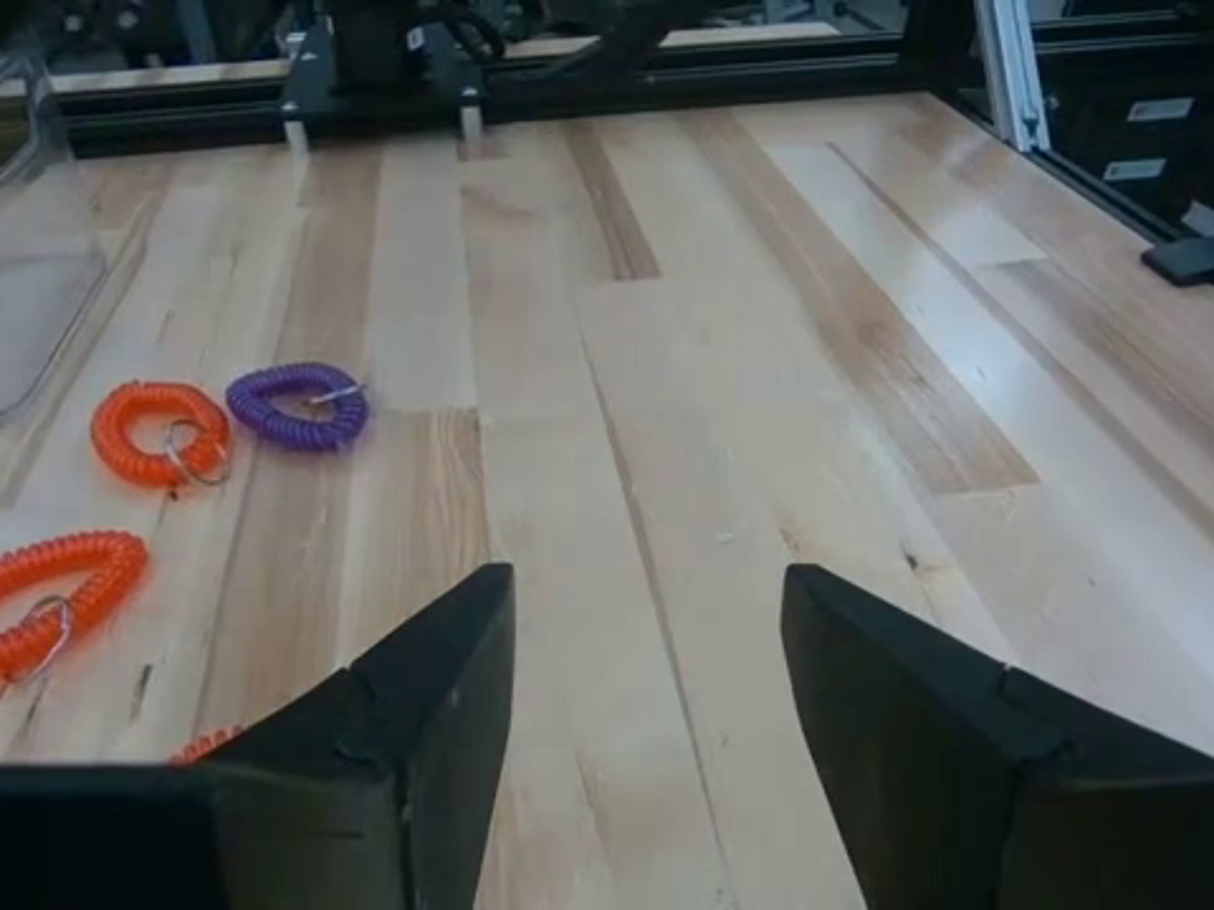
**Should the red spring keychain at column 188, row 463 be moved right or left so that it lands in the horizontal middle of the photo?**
right

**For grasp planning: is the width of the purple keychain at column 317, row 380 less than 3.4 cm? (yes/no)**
no

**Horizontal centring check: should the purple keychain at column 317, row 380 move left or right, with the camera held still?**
right

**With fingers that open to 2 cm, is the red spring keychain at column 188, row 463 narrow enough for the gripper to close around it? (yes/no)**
no

